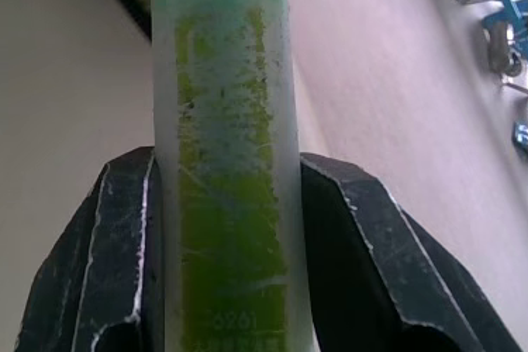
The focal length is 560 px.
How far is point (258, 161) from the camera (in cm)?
8.3
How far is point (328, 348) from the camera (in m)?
0.075
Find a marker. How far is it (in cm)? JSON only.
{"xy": [237, 324], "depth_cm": 7.8}
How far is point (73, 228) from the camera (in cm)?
7.1
